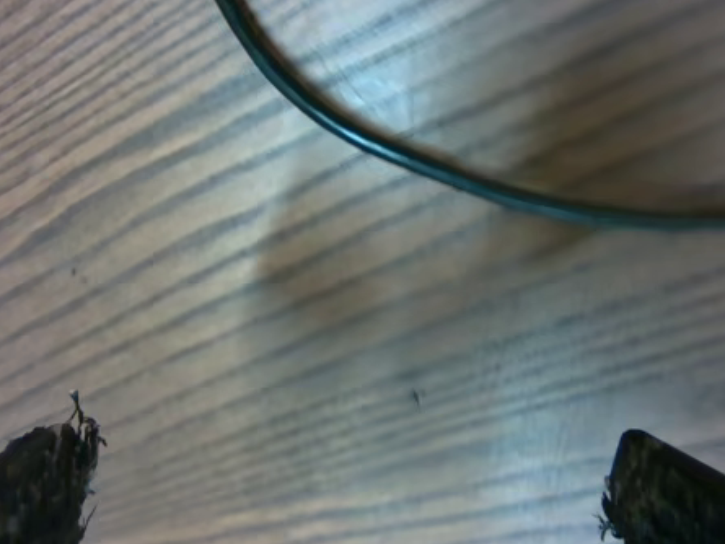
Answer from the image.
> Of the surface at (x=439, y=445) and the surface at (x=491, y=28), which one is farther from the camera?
the surface at (x=439, y=445)
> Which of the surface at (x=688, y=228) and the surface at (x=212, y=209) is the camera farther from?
the surface at (x=212, y=209)
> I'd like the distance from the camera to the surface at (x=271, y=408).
16.2 cm
